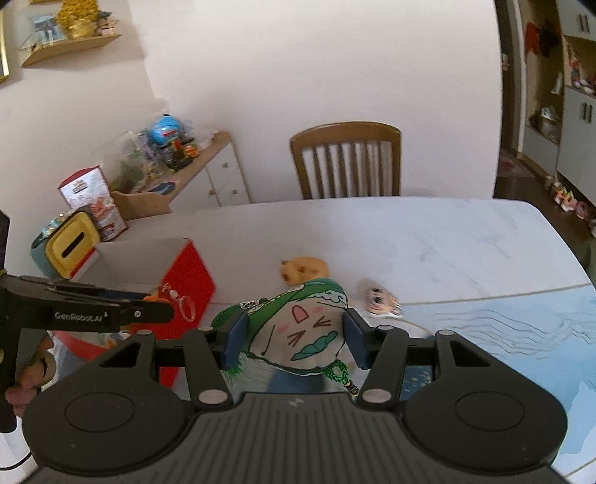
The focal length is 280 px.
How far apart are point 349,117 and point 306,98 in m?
0.20

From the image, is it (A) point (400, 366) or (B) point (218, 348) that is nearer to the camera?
(A) point (400, 366)

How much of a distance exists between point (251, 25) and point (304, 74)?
12.58 inches

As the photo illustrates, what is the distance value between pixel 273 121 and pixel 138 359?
4.048 feet

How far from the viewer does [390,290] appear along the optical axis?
392 millimetres

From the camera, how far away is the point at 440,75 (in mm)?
877

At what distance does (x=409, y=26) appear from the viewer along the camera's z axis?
0.77m

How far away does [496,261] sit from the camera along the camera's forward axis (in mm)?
381

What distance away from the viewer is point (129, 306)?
0.18 metres

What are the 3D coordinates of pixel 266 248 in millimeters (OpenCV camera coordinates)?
(-55, 0, 532)

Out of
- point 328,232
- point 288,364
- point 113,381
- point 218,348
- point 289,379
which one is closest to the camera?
point 113,381

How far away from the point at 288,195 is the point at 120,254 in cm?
99.4

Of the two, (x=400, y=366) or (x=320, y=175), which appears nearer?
(x=400, y=366)

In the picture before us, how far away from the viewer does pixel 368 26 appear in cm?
81.2

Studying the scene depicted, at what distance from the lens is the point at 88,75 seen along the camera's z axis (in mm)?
691

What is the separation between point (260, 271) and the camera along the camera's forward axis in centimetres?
48.3

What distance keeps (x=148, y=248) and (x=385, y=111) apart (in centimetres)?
104.7

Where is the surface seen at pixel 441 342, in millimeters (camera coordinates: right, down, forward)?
(47, 30, 77)

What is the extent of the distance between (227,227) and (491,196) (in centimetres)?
130.6

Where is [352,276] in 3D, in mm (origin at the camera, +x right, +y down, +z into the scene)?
(90, 44, 430)

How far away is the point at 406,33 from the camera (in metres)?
0.80

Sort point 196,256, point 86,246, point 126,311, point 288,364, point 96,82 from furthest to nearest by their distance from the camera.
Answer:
point 96,82
point 86,246
point 196,256
point 126,311
point 288,364

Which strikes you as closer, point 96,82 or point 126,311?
point 126,311
